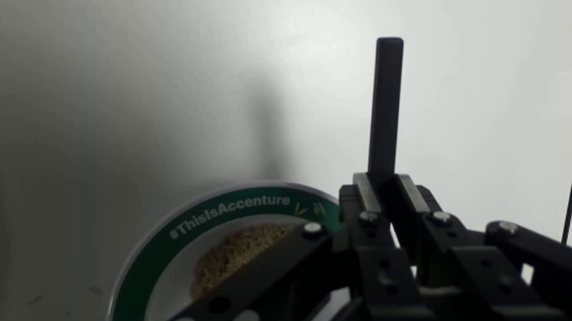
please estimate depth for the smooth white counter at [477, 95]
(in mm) 304 millimeters
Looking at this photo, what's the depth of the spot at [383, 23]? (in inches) 11.0 inches
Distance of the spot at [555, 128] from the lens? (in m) 0.325 meters
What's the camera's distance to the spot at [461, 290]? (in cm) 9.8 centimeters
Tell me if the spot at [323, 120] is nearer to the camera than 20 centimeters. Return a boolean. False
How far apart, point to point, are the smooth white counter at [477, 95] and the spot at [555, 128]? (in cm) 8.2 centimeters
